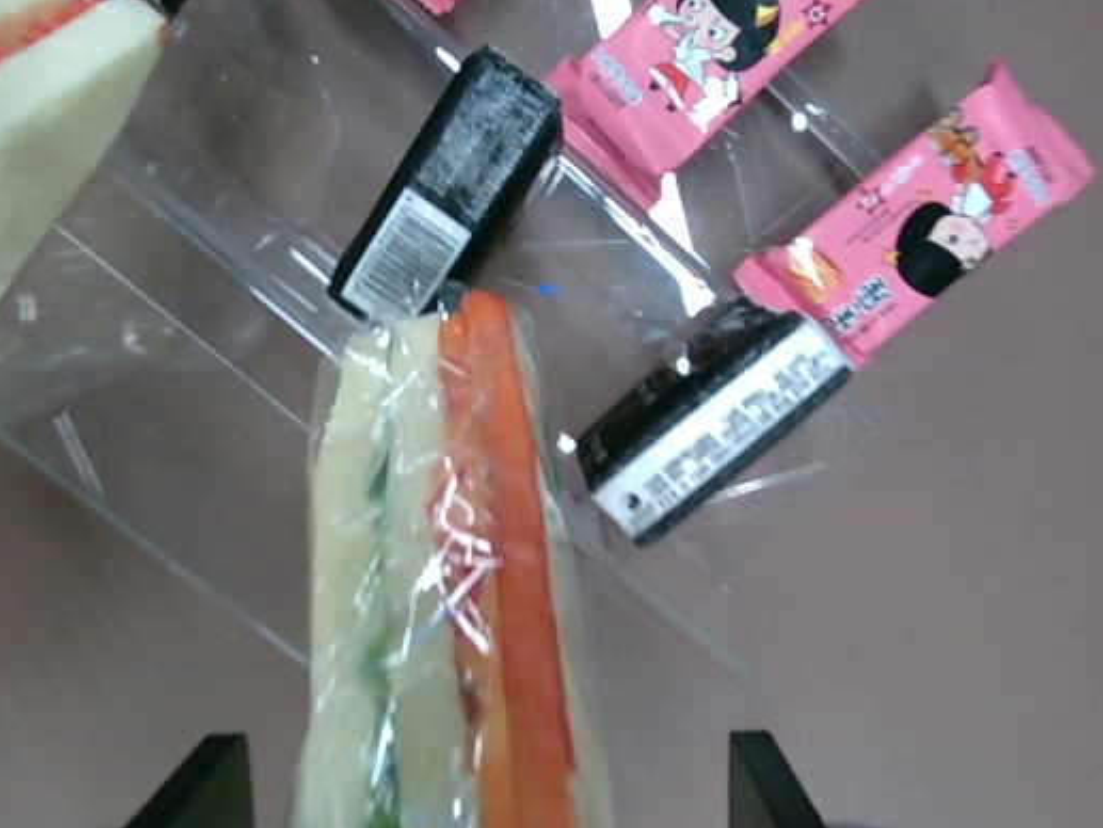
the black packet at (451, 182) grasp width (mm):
29
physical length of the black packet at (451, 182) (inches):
2.8
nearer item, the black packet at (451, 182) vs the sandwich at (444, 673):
sandwich
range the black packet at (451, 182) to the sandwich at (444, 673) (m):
0.121
